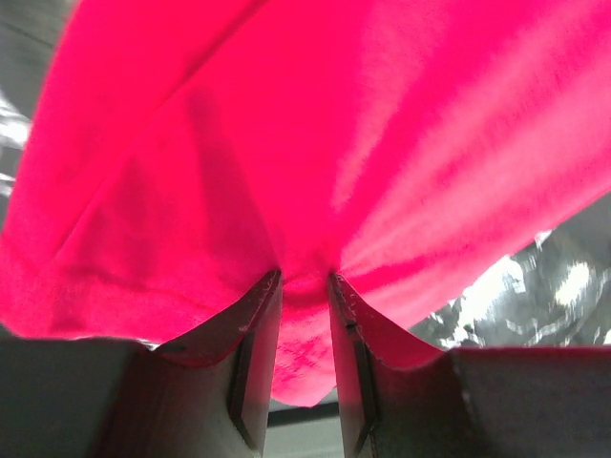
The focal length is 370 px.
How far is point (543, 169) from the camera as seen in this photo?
13.6cm

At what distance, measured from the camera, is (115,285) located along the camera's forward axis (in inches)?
5.19

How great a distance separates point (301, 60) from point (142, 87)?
0.046 meters

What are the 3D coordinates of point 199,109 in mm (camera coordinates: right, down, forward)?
(-32, -36, 109)

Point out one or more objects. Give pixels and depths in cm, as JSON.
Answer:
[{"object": "red cloth", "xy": [315, 143], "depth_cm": 11.6}]

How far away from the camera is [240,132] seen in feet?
0.370

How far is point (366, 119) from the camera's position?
0.371ft

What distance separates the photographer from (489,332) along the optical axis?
20.7 cm

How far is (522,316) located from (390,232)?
0.393 ft

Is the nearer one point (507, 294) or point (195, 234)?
point (195, 234)

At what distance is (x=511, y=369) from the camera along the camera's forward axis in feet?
0.107

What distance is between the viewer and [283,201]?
126mm

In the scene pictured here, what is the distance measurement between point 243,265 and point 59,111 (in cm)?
7.4

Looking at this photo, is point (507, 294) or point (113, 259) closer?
point (113, 259)

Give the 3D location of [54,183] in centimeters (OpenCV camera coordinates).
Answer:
(-7.7, -1.5, 11.2)

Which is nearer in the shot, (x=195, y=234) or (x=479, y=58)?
(x=479, y=58)

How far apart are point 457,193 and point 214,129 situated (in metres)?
0.087

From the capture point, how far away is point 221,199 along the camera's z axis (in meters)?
0.124
